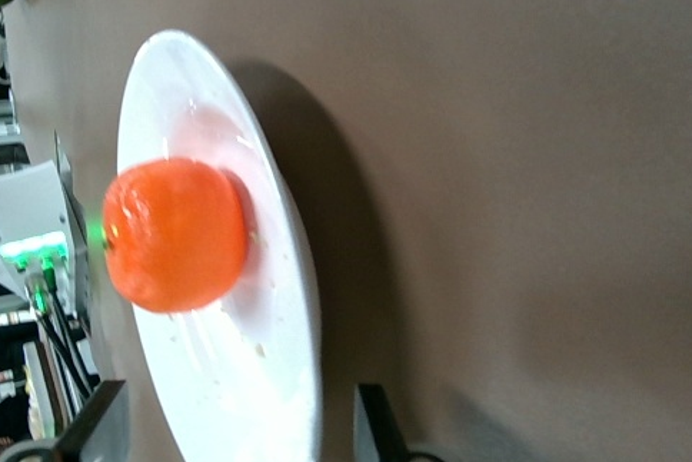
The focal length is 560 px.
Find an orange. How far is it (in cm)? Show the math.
Position in the image: (175, 233)
Edge pixels: (168, 157), (189, 310)
Size in the image = sqrt((189 - 168)^2 + (310 - 157)^2) = 154 px
True size ≈ 6.4 cm
Depth = focal length * true size / size in the image = 560 * 6.4 / 154 = 23.3 cm
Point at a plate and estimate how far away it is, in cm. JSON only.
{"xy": [236, 392], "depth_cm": 26.1}
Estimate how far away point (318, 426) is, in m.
0.158
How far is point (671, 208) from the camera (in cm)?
10.0
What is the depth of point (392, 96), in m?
0.161
